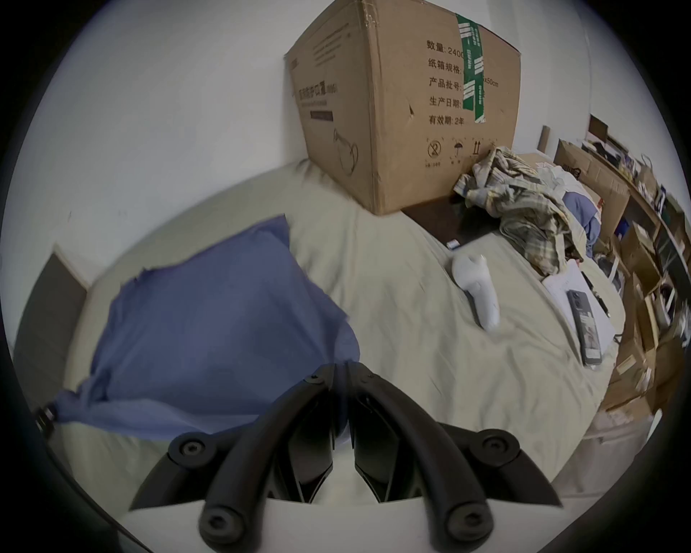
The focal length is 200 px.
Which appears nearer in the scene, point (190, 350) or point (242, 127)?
point (190, 350)

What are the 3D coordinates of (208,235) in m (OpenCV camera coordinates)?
(-0.367, -0.110, 0.460)

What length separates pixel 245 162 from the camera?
72.0 cm

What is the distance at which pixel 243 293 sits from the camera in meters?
0.30

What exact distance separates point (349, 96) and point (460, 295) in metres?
0.40

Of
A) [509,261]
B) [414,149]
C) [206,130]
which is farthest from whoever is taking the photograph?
[206,130]

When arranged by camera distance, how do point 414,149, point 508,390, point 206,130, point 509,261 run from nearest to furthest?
point 508,390 → point 509,261 → point 414,149 → point 206,130

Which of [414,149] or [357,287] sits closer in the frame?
[357,287]

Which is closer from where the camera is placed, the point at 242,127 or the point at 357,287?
the point at 357,287

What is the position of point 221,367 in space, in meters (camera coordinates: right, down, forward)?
(-0.169, 0.123, 0.227)

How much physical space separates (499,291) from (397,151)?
331mm

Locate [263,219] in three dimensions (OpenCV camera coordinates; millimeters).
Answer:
(-203, -142, 469)

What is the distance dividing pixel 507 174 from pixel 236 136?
37.17 inches

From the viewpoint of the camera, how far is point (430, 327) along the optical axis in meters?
0.26

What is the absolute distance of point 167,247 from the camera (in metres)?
0.47

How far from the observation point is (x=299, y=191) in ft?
1.79

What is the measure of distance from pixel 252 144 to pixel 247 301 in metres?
0.75

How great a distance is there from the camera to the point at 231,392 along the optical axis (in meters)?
0.21

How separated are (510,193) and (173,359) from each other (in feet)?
2.21

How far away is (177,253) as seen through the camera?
0.44 meters

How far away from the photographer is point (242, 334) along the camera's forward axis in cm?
25.9

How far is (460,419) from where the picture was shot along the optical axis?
0.590ft

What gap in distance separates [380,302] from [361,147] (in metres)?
0.29
